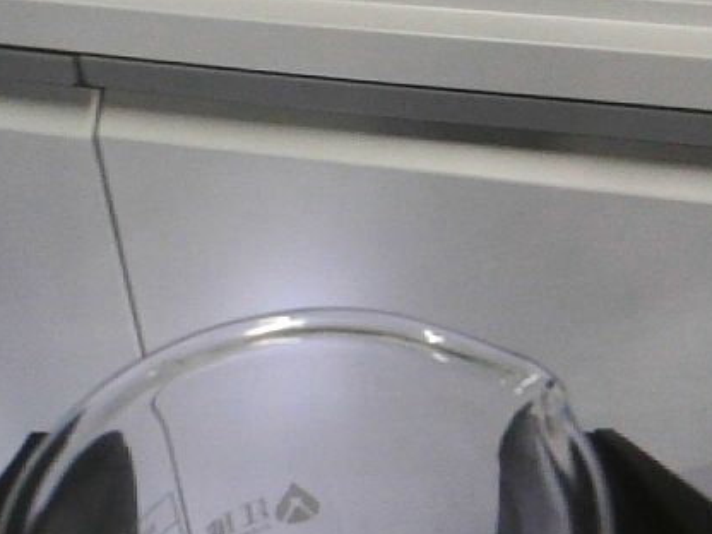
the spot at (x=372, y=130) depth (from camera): 16.1 inches
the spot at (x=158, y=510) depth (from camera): 4.7 inches
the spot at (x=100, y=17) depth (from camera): 15.2 inches
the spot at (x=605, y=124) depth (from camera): 14.9 inches
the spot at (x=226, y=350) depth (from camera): 4.5 inches
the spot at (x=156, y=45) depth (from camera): 15.3 inches
